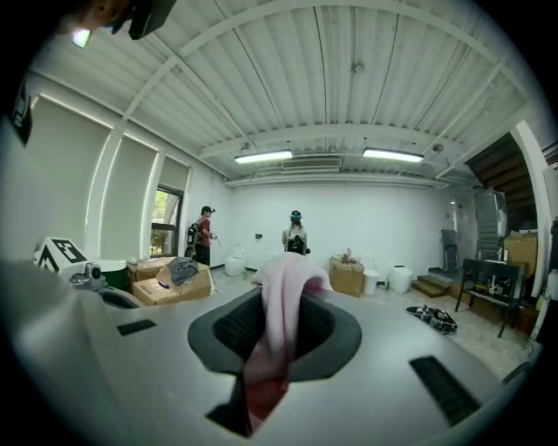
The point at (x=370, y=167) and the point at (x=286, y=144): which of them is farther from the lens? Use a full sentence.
Of the two, the point at (x=370, y=167) and the point at (x=286, y=144), the farther is the point at (x=370, y=167).
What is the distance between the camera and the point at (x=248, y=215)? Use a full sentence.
The point at (x=248, y=215) appears at a camera distance of 12.6 ft.
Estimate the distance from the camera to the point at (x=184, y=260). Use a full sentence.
From the lens, the point at (x=184, y=260) is about 4.6 ft away.
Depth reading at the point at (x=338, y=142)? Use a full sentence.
The distance between the lens and the point at (x=338, y=142) is 7.0 ft.
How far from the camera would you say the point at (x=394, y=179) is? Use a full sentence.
The image puts the point at (x=394, y=179) at a depth of 7.8 ft.
